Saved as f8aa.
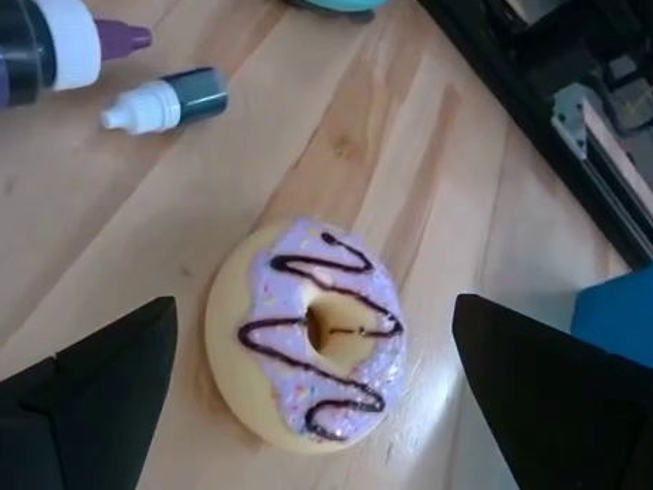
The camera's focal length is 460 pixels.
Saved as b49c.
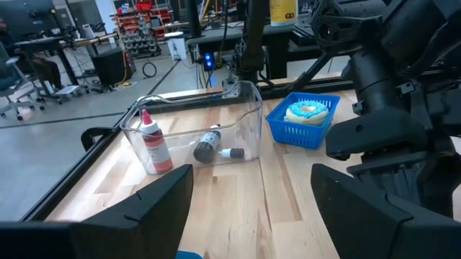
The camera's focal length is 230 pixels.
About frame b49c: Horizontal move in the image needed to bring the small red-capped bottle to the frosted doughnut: right.
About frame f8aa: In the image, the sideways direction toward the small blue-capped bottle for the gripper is left.
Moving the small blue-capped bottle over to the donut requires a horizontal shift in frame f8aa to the right.
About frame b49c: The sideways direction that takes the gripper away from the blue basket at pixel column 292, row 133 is left.
